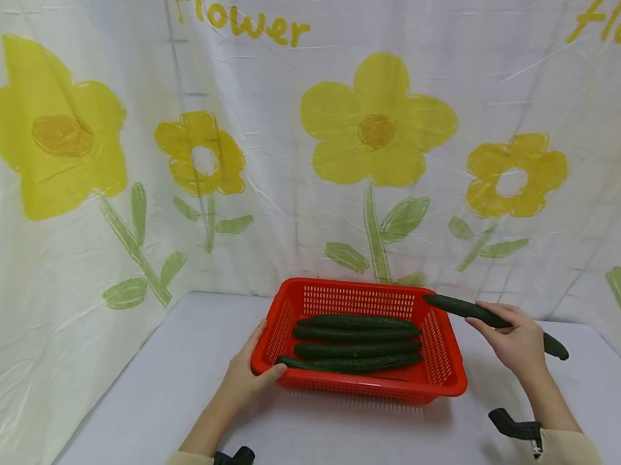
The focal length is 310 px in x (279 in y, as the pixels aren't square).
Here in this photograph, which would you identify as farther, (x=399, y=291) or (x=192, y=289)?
(x=192, y=289)

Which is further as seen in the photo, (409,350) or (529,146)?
(409,350)

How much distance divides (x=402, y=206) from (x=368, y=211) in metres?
0.070

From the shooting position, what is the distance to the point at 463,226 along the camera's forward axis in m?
0.619

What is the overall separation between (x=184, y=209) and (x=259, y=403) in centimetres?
44.2

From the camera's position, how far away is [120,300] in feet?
1.773

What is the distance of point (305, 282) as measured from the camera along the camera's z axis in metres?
0.697

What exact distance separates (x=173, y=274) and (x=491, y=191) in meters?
0.717

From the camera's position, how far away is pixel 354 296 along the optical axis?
677mm

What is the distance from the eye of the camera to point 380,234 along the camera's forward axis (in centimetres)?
66.8

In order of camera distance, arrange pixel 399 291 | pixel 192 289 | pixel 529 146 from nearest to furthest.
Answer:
pixel 529 146, pixel 399 291, pixel 192 289

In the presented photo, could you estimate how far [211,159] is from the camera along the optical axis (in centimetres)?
59.6

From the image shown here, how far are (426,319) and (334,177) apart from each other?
38.3 cm

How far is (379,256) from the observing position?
69.7cm

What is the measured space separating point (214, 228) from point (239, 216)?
0.223 feet

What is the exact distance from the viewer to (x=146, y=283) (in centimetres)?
61.7

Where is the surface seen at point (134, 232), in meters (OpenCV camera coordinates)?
(-0.328, 0.000, 0.583)

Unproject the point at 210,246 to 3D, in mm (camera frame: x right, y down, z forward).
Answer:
(-228, 35, 708)

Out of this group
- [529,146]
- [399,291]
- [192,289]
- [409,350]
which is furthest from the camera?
[192,289]

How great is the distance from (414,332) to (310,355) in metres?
0.235

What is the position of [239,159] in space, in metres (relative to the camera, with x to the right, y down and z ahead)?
(-0.134, -0.154, 0.586)

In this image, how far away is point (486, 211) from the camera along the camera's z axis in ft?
1.945
